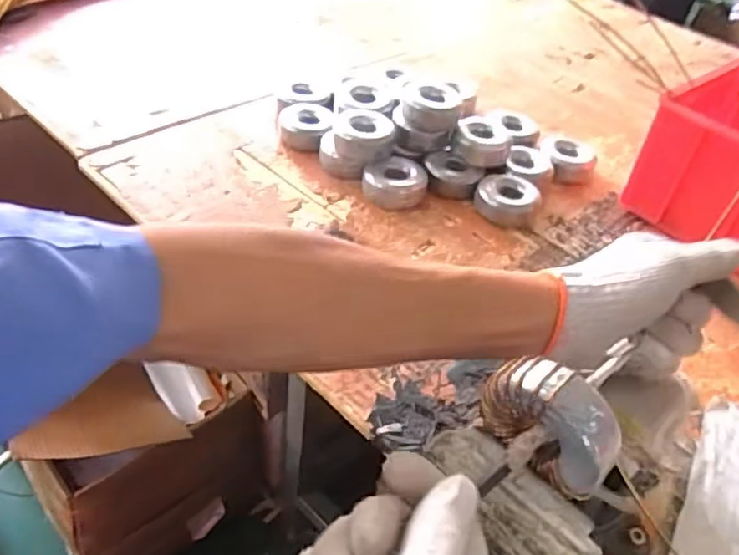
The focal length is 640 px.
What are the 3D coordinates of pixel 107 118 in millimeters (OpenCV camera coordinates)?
(-343, -209, 826)

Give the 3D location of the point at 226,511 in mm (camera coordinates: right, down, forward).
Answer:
(-263, 429, 1177)

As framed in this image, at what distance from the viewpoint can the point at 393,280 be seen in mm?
375

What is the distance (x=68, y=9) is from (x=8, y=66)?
23.9cm

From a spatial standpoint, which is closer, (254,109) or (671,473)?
(671,473)

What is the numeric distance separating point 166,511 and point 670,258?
0.909m

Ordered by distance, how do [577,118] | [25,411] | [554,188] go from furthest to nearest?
[577,118] > [554,188] > [25,411]

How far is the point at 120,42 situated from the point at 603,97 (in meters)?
0.789

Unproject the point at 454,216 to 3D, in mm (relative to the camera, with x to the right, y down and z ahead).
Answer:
(98, -71, 737)

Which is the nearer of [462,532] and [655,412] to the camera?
[462,532]

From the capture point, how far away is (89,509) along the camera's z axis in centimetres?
92.3

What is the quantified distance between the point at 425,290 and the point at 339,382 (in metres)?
0.203

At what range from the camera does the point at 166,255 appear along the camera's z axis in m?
0.338

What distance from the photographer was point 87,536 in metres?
0.942

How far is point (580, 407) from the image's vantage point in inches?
13.78

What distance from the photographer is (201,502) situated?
1.083m

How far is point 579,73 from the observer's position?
1.071m

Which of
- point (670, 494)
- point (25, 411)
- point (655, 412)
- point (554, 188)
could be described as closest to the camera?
point (25, 411)

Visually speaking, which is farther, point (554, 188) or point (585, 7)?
point (585, 7)

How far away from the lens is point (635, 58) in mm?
1140

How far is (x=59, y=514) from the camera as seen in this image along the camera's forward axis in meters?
0.902

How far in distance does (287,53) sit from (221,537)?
0.884 m

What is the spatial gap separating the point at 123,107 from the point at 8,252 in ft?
2.110
